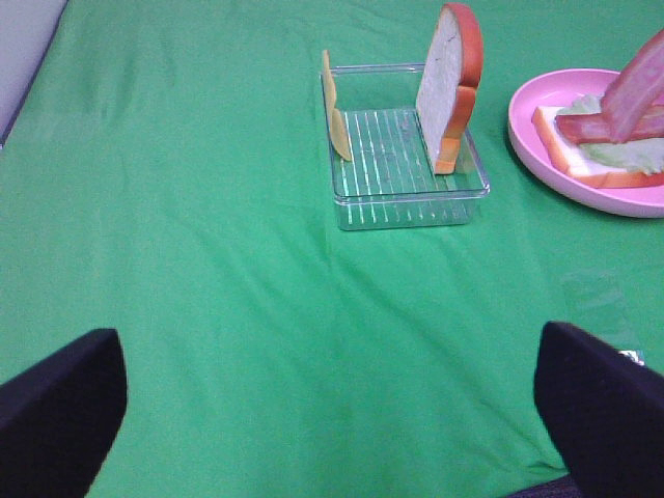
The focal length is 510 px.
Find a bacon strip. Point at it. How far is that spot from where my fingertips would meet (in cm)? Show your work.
Where the fingertips would meet: pixel (329, 360), depth ≈ 12.1 cm
Bacon strip: pixel (637, 85), depth ≈ 44.1 cm
Forward = object depth - fingertip depth = 44.1 - 12.1 = 32.0 cm
Right of the fingertips ≈ 26.2 cm
Down from the fingertips ≈ -15.2 cm
Distance = √(forward² + right² + down²) = √(32.0² + 26.2² + (-15.2)²) = 44.1 cm
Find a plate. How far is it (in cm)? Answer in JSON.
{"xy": [558, 87], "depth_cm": 57.5}
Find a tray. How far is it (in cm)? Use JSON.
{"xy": [405, 181], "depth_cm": 50.1}
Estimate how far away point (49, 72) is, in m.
0.606
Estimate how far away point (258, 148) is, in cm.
52.9
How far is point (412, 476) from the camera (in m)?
0.332
